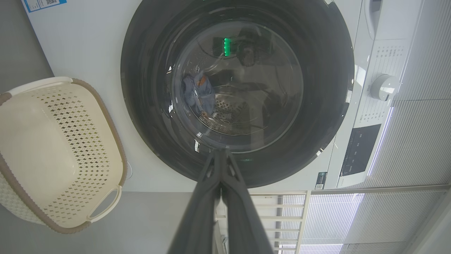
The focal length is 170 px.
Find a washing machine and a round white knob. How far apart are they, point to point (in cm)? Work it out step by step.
Washing machine: at (241, 76), depth: about 39.6 cm
Round white knob: at (385, 84), depth: about 36.7 cm
Gap in the image plane: about 32.0 cm
Depth gap = 39.6 - 36.7 = 2.9 cm
Total distance = sqrt(gap in the image plane^2 + depth gap^2) = sqrt(32.0^2 + 2.9^2) = 32.1 cm
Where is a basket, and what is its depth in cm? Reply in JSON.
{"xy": [63, 164], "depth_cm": 44.3}
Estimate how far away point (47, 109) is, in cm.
40.0
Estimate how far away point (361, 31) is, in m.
0.332
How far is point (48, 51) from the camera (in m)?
0.377
